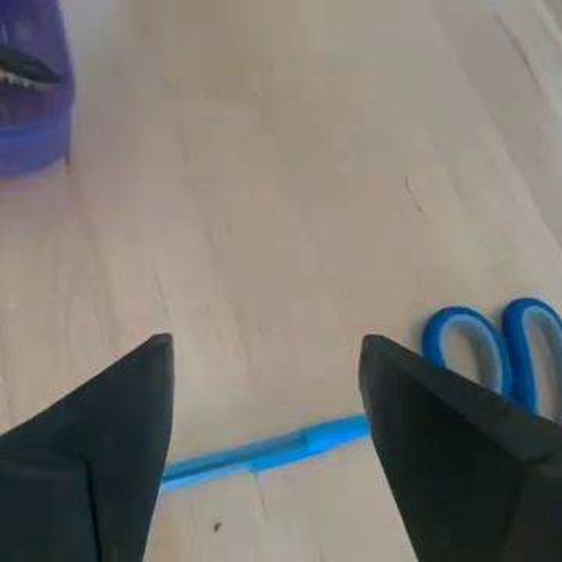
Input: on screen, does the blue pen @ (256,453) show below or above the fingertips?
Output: below
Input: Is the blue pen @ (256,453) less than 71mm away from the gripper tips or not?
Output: no
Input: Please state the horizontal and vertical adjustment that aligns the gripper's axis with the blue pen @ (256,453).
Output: 3mm right, 77mm down
